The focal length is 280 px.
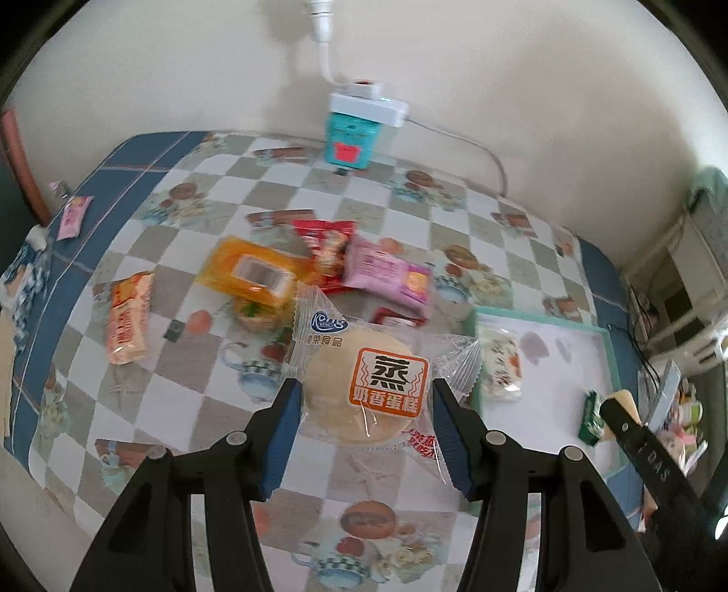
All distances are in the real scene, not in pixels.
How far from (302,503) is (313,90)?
56.0cm

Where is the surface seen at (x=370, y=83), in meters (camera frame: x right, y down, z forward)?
(0.010, -0.328, 0.301)

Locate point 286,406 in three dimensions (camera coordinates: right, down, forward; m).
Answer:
(-0.027, 0.033, 0.092)

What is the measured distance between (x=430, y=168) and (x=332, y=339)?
45.3 cm

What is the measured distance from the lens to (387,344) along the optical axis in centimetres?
11.7

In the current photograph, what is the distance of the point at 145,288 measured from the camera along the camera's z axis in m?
0.236

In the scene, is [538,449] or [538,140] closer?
[538,449]

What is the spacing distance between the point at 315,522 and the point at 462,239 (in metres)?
0.392

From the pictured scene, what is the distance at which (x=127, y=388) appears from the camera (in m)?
0.203

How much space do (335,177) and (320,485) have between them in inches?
15.89

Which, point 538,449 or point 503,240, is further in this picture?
point 503,240

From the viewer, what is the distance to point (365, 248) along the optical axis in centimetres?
27.7

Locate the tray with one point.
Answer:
(606,347)

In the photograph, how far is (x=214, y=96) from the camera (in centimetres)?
35.5

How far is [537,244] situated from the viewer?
423 millimetres

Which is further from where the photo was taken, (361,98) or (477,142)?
(477,142)

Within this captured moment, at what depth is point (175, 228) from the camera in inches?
11.82

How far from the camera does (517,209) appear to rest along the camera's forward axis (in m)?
0.446

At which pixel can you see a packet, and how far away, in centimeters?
(500, 364), 27.2 centimeters
